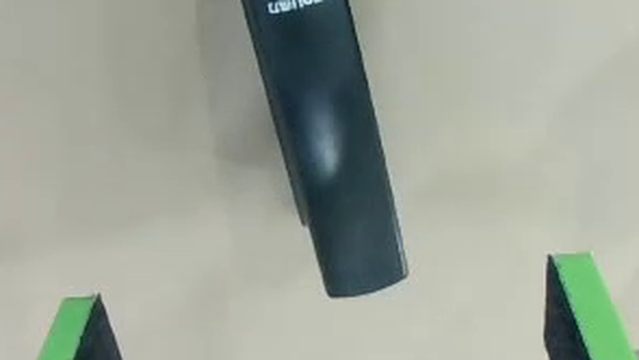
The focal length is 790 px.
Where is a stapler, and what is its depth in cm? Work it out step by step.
Location: (319, 103)
Opposite edges: (274, 118), (368, 92)
Apparent span = √((368 - 274)² + (118 - 92)²) = 98 px
Real span ≈ 2.8 cm
Depth = focal length · real span / apparent span = 790 · 2.8 / 98 = 22.6 cm
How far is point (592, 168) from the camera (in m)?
0.308
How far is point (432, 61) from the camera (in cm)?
27.7
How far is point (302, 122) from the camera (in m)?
0.222
